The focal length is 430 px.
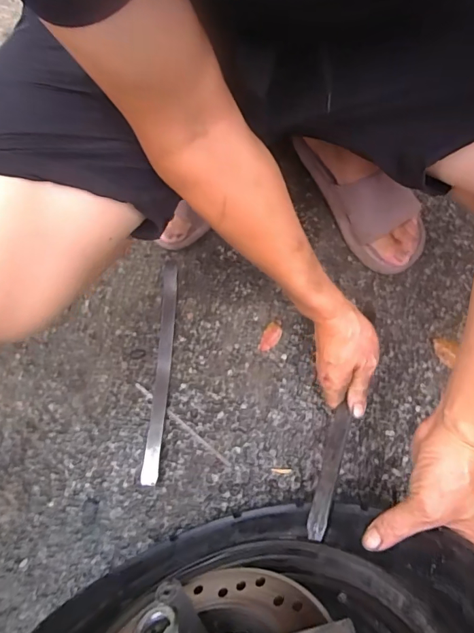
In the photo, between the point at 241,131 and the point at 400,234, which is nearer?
the point at 241,131

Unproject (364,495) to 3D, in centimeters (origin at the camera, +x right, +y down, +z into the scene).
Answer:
(14.9, 20.6, 51.2)

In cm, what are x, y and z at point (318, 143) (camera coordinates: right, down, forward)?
(10.7, -22.6, 54.6)

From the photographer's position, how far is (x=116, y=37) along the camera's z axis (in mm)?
231

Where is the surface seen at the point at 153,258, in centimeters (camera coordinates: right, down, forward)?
(-12.0, -8.5, 62.5)

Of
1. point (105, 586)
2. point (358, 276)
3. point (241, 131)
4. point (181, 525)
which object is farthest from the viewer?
point (358, 276)

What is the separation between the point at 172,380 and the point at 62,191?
303 millimetres

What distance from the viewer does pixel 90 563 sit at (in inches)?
20.49

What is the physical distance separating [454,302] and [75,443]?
523mm

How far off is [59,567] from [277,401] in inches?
12.33

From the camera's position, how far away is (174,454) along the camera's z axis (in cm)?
54.4

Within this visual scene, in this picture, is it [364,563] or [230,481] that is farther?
[230,481]

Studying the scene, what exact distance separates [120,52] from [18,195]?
13.6 centimetres

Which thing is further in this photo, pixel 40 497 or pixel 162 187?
pixel 40 497

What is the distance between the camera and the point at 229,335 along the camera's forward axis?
1.910 feet

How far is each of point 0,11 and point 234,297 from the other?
29.64 inches

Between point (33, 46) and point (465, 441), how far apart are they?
1.497 ft

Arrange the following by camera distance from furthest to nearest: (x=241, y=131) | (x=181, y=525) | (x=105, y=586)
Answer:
(x=181, y=525)
(x=105, y=586)
(x=241, y=131)

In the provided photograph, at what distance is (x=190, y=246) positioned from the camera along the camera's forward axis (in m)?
0.62

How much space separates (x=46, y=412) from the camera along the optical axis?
0.58 m

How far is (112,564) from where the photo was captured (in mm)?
516

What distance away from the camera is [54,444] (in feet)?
1.85

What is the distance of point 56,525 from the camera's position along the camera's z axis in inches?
21.09
